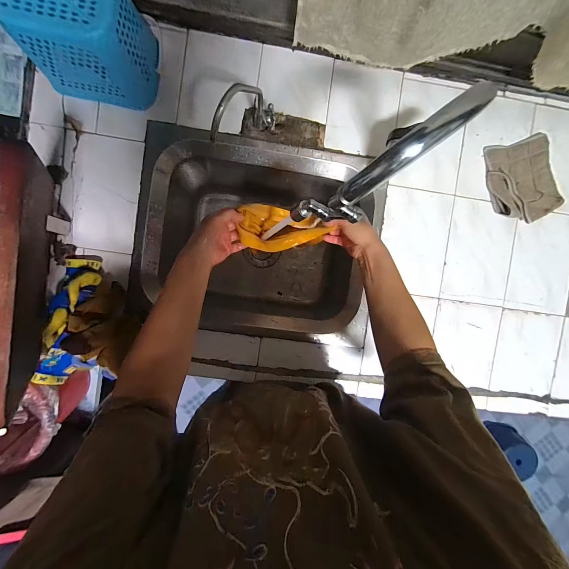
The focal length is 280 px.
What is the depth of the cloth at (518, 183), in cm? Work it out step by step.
Edges: (512, 143), (532, 222)
Real size ~ 17.2 cm
Size in the image = sqrt((532 - 512)**2 + (222 - 143)**2) = 81 px
Distance from the camera = focal length * real size / size in the image = 280 * 17.2 / 81 = 59.5 cm
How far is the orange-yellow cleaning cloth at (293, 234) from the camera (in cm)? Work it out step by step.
Edges: (237, 209), (331, 231)
Real size ~ 18.3 cm
Size in the image = sqrt((331 - 237)**2 + (231 - 209)**2) = 97 px
Distance from the camera = focal length * real size / size in the image = 280 * 18.3 / 97 = 52.8 cm
